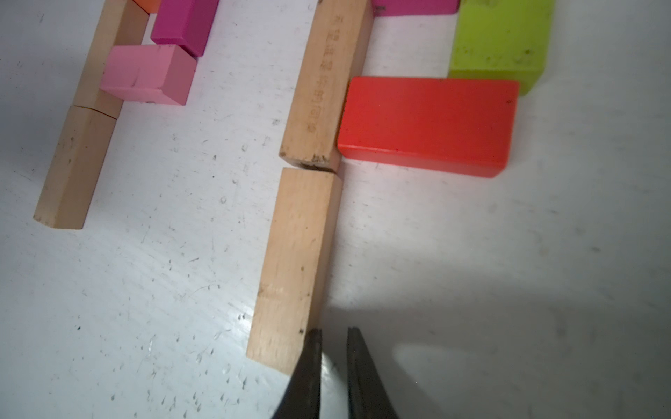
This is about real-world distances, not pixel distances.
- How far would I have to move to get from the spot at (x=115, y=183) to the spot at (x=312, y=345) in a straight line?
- I'd say 17 centimeters.
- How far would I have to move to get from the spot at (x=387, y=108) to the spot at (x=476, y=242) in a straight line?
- I'd say 6 centimeters.
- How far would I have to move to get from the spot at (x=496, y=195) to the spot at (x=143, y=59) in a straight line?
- I'd say 20 centimeters.
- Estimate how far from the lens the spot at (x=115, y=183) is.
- Roughly 16 centimeters from the viewpoint.
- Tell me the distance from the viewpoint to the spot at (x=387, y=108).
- Depth: 9 centimeters.
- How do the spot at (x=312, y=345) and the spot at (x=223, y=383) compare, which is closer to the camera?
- The spot at (x=312, y=345), by the look of it.
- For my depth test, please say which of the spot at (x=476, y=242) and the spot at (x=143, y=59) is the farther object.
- Farther: the spot at (x=143, y=59)
